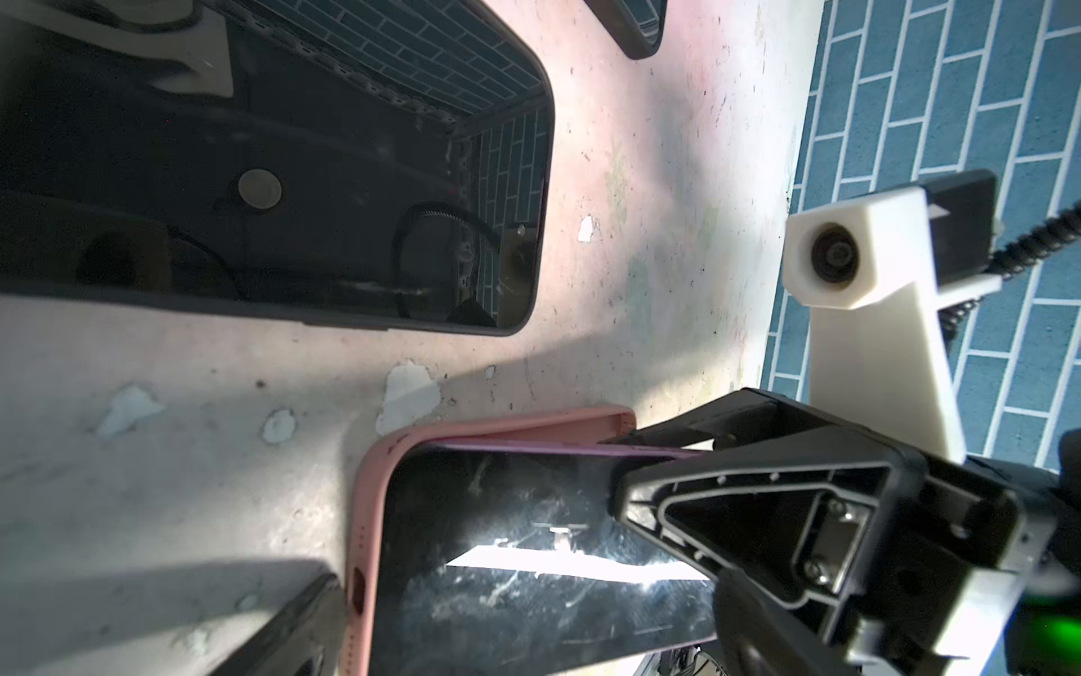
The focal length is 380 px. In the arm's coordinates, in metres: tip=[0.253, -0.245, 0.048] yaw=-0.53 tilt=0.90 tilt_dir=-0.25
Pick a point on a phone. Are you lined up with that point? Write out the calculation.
Phone: at (519, 585)
Where the gripper would land, going straight down: (477, 559)
Error right in the picture ~ 0.011 m
Error up in the picture ~ -0.013 m
Picture right, in the arm's axes = (cos(yaw), sin(yaw)) = (cos(-0.53), sin(-0.53)) = (0.863, -0.506)
Picture up, in the arm's axes = (-sin(yaw), cos(yaw)) = (0.506, 0.863)
Move = error right * picture right + error up * picture up = 0.011 * (0.863, -0.506) + (-0.013) * (0.506, 0.863) = (0.003, -0.017) m
New position = tip + move = (0.253, -0.245) + (0.003, -0.017) = (0.256, -0.262) m
Distance to move = sqrt(0.003**2 + (-0.017)**2) = 0.017 m
Lined up (within 0.02 m)? 0.017 < 0.02, so yes
